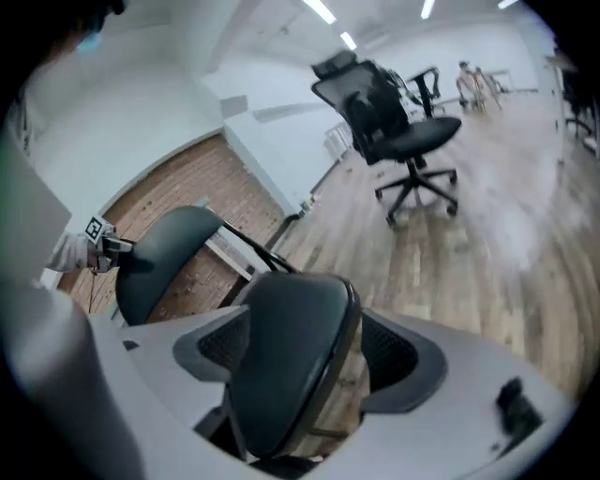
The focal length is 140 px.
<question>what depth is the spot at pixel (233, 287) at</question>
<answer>Somewhere near 4.1 ft.</answer>
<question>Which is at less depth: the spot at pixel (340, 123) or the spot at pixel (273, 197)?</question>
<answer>the spot at pixel (273, 197)</answer>
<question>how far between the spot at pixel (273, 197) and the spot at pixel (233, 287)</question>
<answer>It comes to 3.9 ft.</answer>
